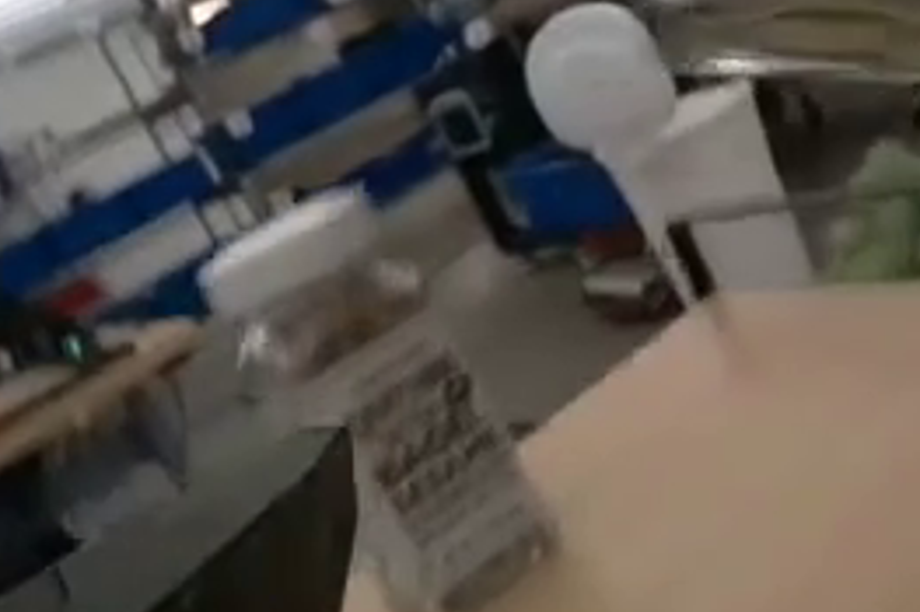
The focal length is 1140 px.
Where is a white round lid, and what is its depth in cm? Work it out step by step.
Position in the image: (313, 239)
Edge pixels: (204, 295), (373, 211)
Span in the image = sqrt((373 - 204)**2 + (295 - 211)**2) = 189 px
Actual span ~ 4.9 cm
Distance from the camera = focal length * actual span / span in the image = 1140 * 4.9 / 189 = 29.6 cm
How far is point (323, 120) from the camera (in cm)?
394.1
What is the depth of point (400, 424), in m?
0.278
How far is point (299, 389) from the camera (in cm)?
27.5
